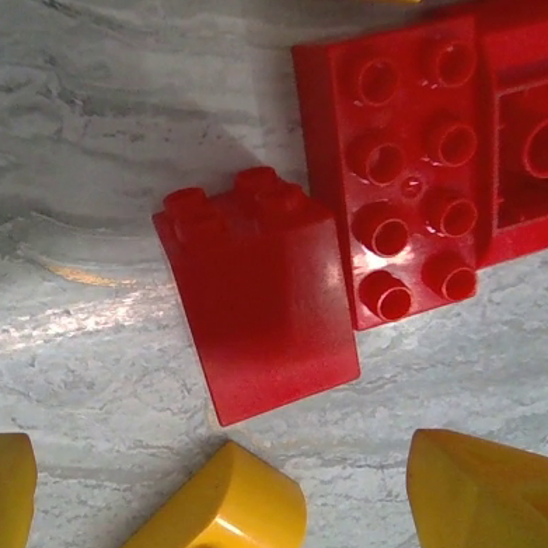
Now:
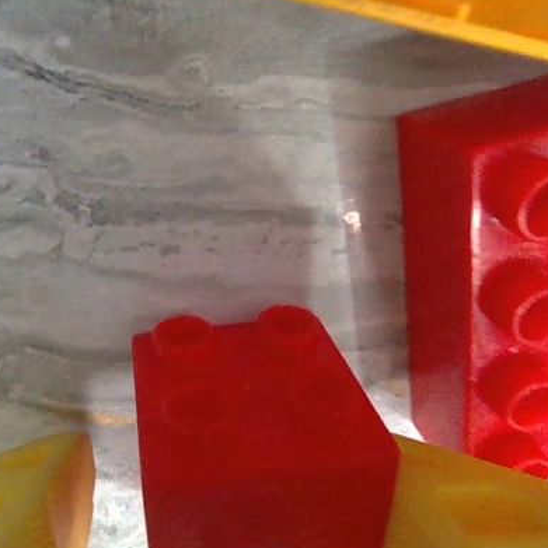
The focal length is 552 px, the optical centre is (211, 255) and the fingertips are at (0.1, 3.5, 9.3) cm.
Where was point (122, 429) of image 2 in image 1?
[100, 288]
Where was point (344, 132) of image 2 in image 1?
[255, 56]
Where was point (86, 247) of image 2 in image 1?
[78, 132]
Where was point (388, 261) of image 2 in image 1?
[294, 156]
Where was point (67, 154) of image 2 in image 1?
[67, 62]
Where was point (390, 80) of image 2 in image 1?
[285, 22]
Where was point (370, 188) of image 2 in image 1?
[277, 99]
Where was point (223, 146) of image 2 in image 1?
[174, 62]
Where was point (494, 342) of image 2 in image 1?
[358, 191]
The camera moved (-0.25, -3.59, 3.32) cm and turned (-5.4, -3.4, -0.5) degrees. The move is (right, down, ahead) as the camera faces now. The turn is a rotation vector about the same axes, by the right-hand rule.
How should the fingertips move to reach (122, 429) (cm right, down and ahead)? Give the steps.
Match in image 1: (100, 288)
Lens distortion: small
Without the rotation = (100, 288) rotated by (5.4, 3.4, 0.5) degrees = (134, 235)
Disparity in y = 235 − 429 = -194 px
Pixels from centre = 235 − 255 = -20 px
Depth = (focal length × move down − pixels from centre × move ahead) / disparity = (552 × (-3.59) − (-20) × 3.32) / (-194) = (-1981.68 − (-66.4)) / (-194) = -1915.28 / (-194) = 9.9 cm
Right of the camera = (x − centre x) × depth / focal length = (122 − 211) × 9.9 / 552 = -1.6 cm
Down from the camera = (y − centre y) × depth / focal length = (429 − 255) × 9.9 / 552 = 3.1 cm
From the fingertips = (right, down, depth) − fingertips = (-1.6, 3.1, 9.9) − (0.1, 3.5, 9.3) = (-1.7, -0.4, 0.6) cm
Would the fingertips close on that exact spot? maybe
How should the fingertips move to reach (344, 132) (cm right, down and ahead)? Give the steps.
Match in image 1: (255, 56)
Lens distortion: small
Without the rotation = (255, 56) rotated by (5.4, 3.4, 0.5) degrees = (293, -6)
Disparity in y = -6 − 132 = -138 px
Pixels from centre = -6 − 255 = -261 px
Depth = (focal length × move down − pixels from centre × move ahead) / disparity = (552 × (-3.59) − (-261) × 3.32) / (-138) = (-1981.68 − (-866.52)) / (-138) = -1115.16 / (-138) = 8.1 cm
Right of the camera = (x − centre x) × depth / focal length = (344 − 211) × 8.1 / 552 = 2.0 cm
Down from the camera = (y − centre y) × depth / focal length = (132 − 255) × 8.1 / 552 = -1.8 cm
From the fingertips = (right, down, depth) − fingertips = (2.0, -1.8, 8.1) − (0.1, 3.5, 9.3) = (1.9, -5.3, -1.2) cm
Would the fingertips close on that exact spot? no
